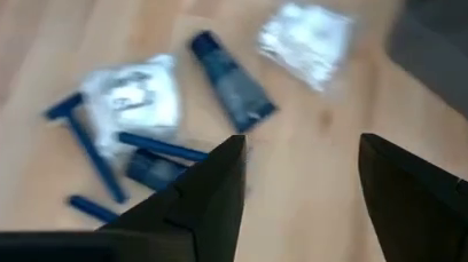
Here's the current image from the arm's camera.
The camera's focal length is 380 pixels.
**distance from fingertips to the dark navy tube near column 244, row 101? In centimetres, please. Format: JSON**
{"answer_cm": 25.0}

